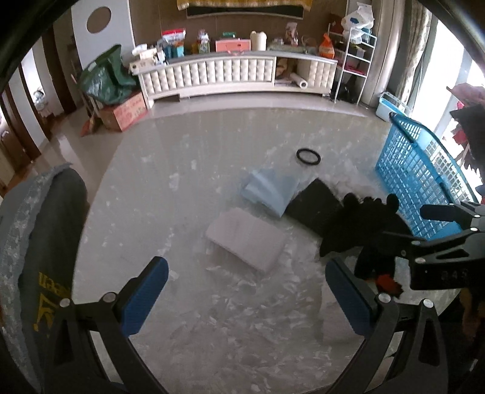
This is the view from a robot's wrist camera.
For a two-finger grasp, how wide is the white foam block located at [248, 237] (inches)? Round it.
2 inches wide.
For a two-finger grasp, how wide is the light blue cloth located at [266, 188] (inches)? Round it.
3 inches wide.
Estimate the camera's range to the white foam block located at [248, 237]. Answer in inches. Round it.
It's 9 inches away.
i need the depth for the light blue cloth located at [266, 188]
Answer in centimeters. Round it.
The light blue cloth located at [266, 188] sits about 28 centimeters away.
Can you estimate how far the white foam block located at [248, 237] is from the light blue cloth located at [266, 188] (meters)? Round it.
Best guess: 0.08 meters.
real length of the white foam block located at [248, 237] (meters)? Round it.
Roughly 0.09 meters.
